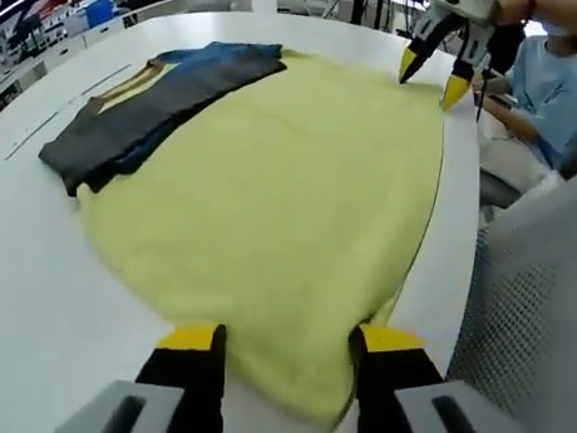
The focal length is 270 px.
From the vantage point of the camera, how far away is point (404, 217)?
0.165m

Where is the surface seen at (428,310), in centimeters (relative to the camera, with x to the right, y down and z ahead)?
(7.9, 5.3, 12.8)

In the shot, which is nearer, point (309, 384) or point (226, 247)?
point (309, 384)

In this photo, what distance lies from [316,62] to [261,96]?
0.128 meters

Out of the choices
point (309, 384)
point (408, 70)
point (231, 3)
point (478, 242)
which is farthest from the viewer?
point (231, 3)

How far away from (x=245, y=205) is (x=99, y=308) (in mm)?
116

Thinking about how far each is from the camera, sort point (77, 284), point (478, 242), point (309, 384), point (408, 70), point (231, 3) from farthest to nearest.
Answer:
point (231, 3) → point (408, 70) → point (478, 242) → point (77, 284) → point (309, 384)

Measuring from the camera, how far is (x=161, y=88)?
0.275 m

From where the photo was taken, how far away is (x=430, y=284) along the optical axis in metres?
0.137

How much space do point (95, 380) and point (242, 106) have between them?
0.843 ft

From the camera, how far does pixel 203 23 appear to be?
546 millimetres

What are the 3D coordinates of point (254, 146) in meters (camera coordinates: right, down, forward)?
(-0.027, -0.056, 0.205)

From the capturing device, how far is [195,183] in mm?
181

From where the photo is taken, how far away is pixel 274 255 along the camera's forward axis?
14.8 cm

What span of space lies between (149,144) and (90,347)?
17.0 centimetres

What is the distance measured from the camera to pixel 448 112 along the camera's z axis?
0.849ft

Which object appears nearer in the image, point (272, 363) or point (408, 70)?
point (272, 363)

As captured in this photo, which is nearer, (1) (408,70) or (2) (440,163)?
(2) (440,163)

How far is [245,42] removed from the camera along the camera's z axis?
394 mm

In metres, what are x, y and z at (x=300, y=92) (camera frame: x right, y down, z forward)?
(0.013, -0.133, 0.263)

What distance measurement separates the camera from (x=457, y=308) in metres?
0.127

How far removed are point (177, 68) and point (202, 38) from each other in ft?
0.639

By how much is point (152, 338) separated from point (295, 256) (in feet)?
0.302
